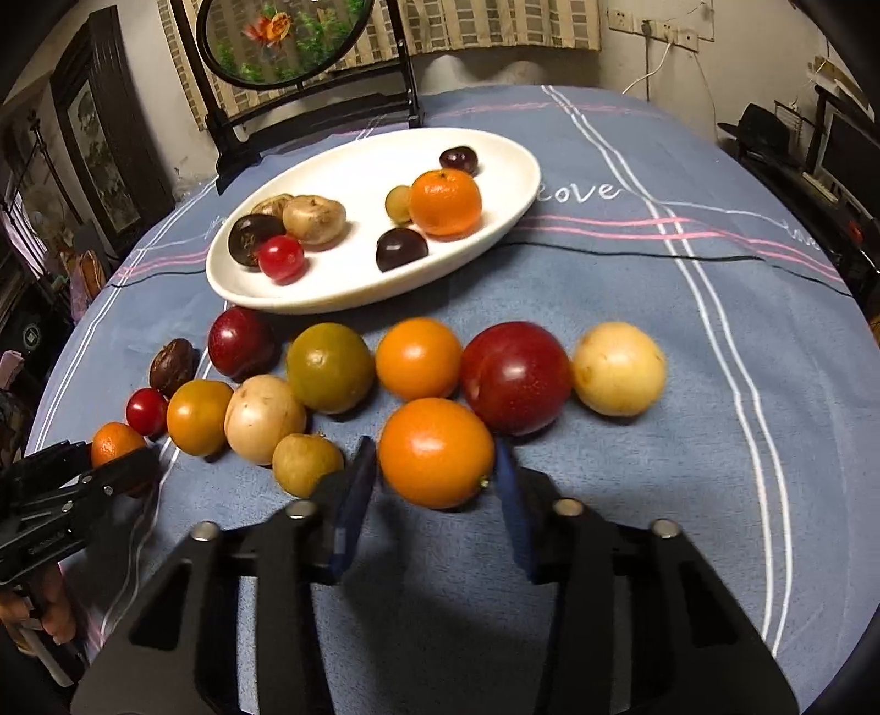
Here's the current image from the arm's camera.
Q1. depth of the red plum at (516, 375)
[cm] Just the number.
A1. 10.5

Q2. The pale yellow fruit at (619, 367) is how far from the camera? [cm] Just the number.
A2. 10.5

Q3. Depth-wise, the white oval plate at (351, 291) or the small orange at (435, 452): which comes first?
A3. small orange

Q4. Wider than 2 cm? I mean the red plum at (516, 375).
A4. yes

